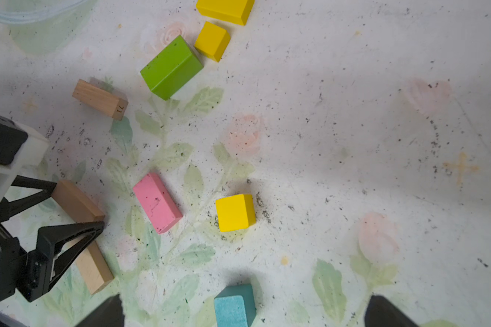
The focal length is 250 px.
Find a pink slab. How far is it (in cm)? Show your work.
Pixel: (156, 202)
Edge pixels: (142, 178), (171, 226)
Span in the image = sqrt((171 - 142)**2 + (226 - 178)**2) = 56 px
Physical span ~ 6.2 cm
Depth = focal length * physical span / span in the image = 250 * 6.2 / 56 = 27.7 cm
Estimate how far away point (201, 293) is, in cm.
26.7
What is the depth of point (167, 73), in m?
0.27
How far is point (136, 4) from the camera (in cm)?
33.0
